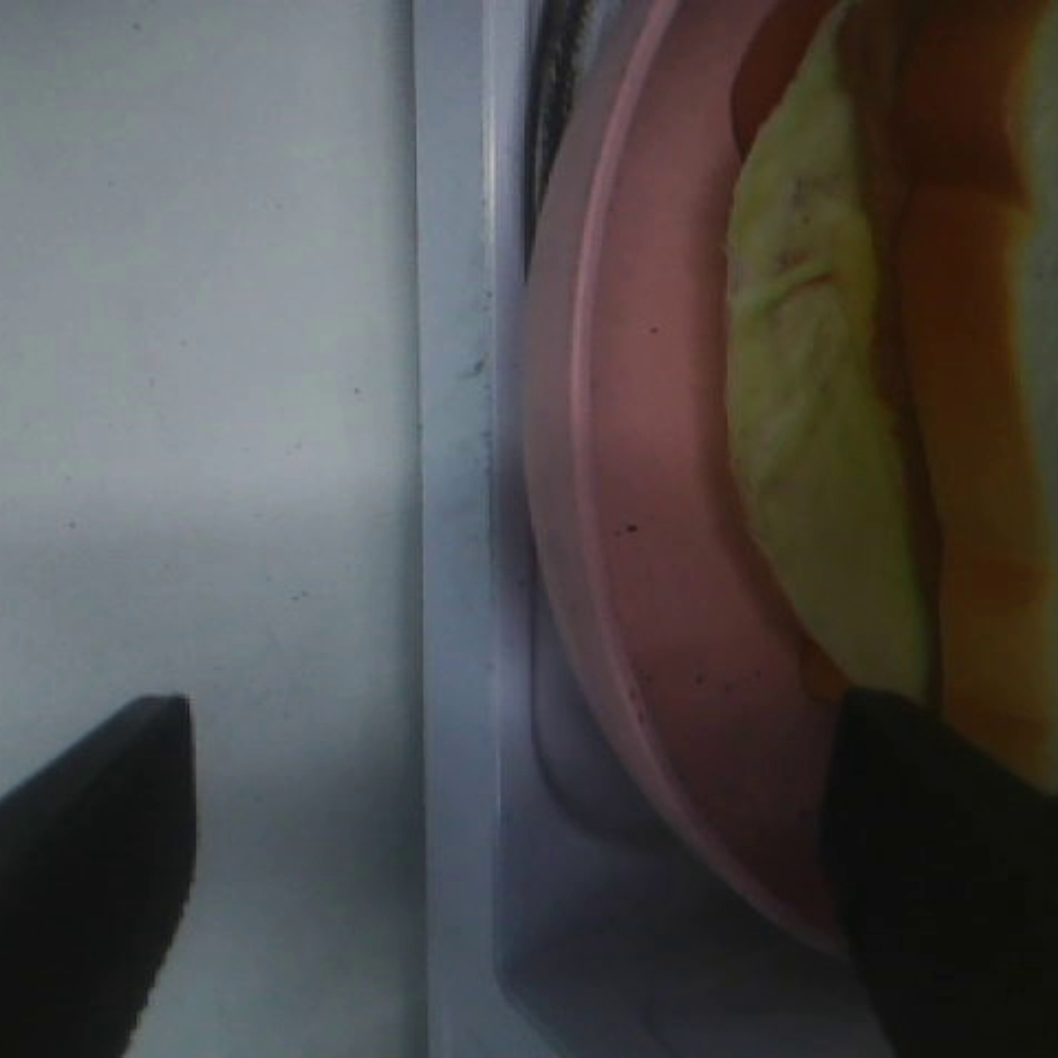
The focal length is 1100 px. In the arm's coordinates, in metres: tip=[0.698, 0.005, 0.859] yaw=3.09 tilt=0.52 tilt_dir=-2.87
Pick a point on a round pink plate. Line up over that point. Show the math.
Round pink plate: at (677, 627)
Going straight down, the gripper lands at: (231, 541)
Offset right in the image ≈ 0.065 m
Offset up in the image ≈ -0.011 m
Image right, in the arm's axes = (cos(yaw), sin(yaw)) = (cos(3.09), sin(3.09)) = (-0.999, 0.052)
Image up, in the arm's axes = (-sin(yaw), cos(yaw)) = (-0.052, -0.999)
Move = offset right * image right + offset up * image up = 0.065 * (-0.999, 0.052) + (-0.011) * (-0.052, -0.999) = (-0.064, 0.014) m
New position = tip + move = (0.698, 0.005) + (-0.064, 0.014) = (0.634, 0.019) m
Length of the move = sqrt((-0.064)^2 + 0.014^2) = 0.066 m
Already lined up (within 0.02 m)? 0.066 >= 0.02, so no
